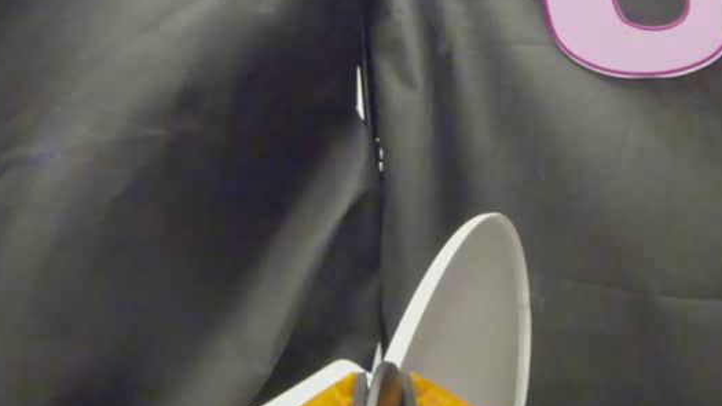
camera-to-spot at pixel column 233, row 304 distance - 0.422 metres
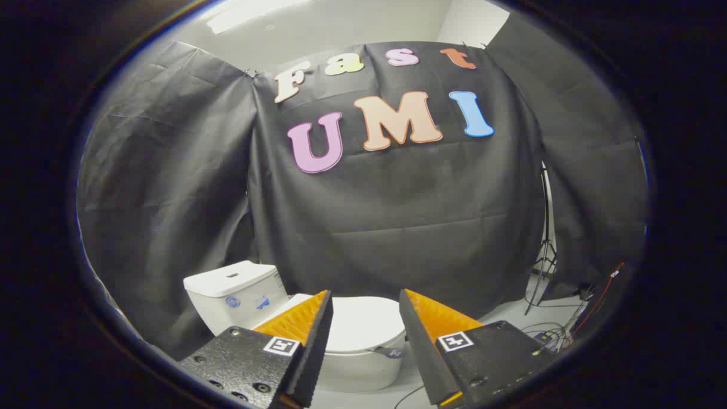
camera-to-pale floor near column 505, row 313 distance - 0.558 metres
